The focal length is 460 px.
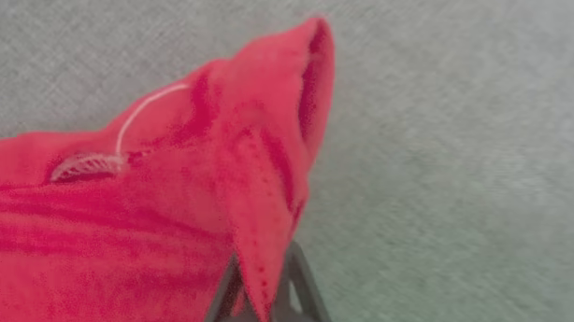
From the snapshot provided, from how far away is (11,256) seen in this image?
12.7cm

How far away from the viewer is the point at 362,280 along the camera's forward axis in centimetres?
14.1

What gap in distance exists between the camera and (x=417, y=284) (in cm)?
14.4

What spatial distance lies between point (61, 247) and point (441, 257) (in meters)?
0.115

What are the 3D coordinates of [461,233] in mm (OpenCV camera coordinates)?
(55, 23, 150)

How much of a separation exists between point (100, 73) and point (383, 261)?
4.24 inches

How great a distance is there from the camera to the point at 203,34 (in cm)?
15.3

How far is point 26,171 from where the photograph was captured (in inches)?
5.22

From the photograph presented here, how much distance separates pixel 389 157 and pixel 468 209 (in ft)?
0.099

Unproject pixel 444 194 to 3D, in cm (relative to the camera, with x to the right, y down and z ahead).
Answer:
(5.0, 1.1, 15.2)

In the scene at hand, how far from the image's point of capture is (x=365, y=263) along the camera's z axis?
0.143 meters

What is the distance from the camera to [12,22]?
147mm

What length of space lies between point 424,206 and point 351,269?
32mm

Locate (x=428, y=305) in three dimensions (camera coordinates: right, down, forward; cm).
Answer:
(4.3, 4.4, 14.3)

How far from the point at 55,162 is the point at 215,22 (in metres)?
0.068

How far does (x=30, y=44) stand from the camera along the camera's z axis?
0.478 ft

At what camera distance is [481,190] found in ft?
0.504
